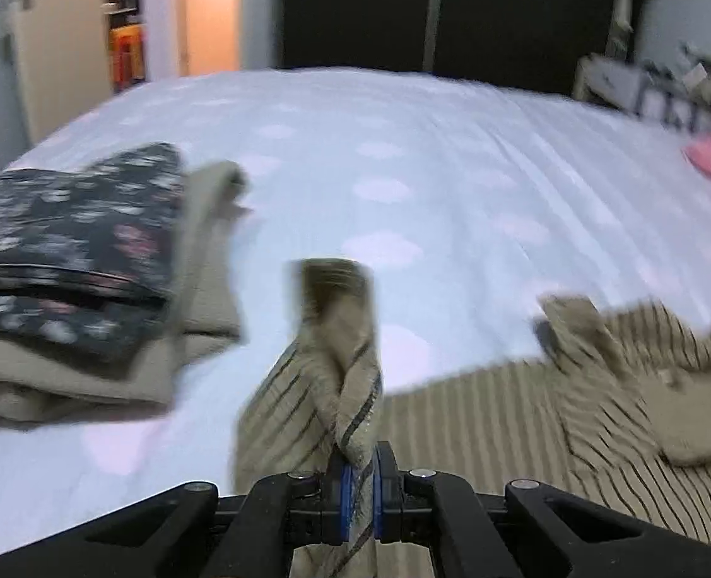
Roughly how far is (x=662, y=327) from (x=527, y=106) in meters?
0.938

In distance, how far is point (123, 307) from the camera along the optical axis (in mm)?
281

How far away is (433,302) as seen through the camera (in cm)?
41.2

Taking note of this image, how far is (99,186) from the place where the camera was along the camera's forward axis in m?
0.350

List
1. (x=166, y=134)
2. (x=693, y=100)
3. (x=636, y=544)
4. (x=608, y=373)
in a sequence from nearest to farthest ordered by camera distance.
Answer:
(x=636, y=544) < (x=608, y=373) < (x=166, y=134) < (x=693, y=100)

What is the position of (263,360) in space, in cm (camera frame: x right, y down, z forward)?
(-6.8, 5.2, 33.9)

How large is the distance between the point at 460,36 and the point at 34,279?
2252mm

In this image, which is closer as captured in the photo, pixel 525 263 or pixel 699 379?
pixel 699 379

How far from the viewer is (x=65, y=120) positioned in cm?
178.2

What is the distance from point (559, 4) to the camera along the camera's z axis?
6.088 ft

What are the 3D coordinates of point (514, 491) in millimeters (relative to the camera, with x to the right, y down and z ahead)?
(33, 42, 88)

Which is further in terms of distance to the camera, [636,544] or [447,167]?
[447,167]

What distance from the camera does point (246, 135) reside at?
0.774 meters

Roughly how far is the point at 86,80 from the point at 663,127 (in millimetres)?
2479

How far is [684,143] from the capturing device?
3.831 ft

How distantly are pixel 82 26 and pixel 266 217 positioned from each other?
2.104 meters

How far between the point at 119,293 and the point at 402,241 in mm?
300

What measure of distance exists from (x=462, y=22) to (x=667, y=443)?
7.265 feet

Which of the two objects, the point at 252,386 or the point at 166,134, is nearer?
the point at 252,386

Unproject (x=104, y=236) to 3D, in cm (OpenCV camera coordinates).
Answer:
(-17.5, -4.1, 29.6)

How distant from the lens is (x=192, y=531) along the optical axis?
75 millimetres

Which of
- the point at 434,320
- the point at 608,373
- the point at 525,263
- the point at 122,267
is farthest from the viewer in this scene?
the point at 525,263

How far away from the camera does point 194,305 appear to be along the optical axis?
13.43 inches
